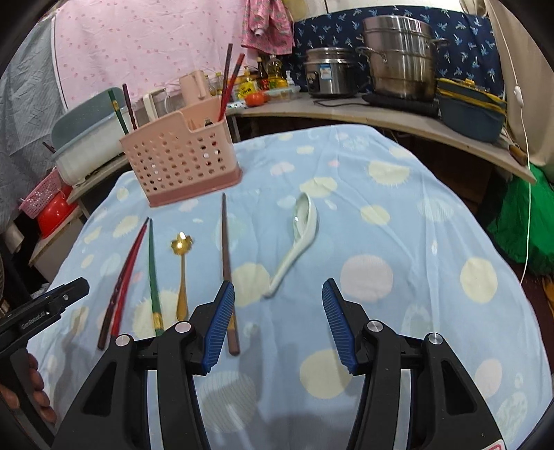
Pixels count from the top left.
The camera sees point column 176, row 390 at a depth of 4.4cm.
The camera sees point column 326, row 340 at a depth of 13.5cm.
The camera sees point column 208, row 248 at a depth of 23.5cm.
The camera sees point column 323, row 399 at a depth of 10.2cm.
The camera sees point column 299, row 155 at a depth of 37.3cm.
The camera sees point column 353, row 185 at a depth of 26.5cm.
